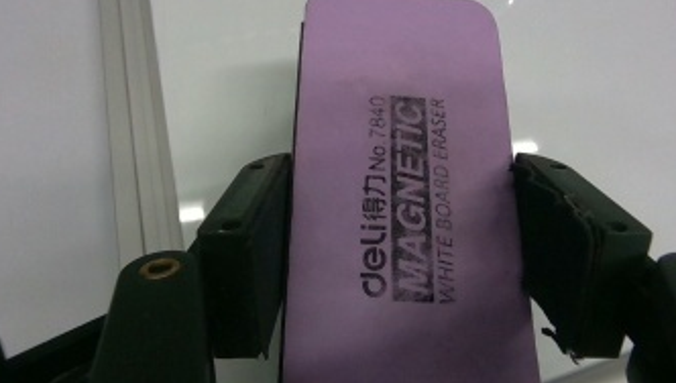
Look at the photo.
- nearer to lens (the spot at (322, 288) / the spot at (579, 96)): the spot at (322, 288)
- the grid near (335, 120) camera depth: can't see any grid
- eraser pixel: (402, 204)
